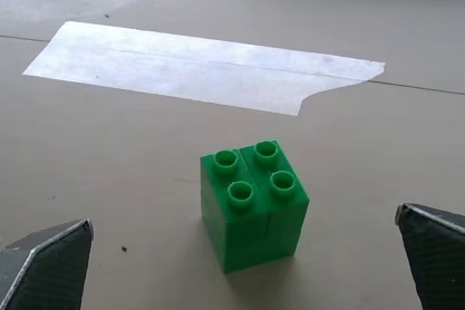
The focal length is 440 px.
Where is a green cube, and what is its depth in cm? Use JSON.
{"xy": [253, 194], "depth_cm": 14.4}
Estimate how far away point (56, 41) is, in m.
0.279
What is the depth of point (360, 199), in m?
0.187
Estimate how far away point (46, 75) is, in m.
0.257
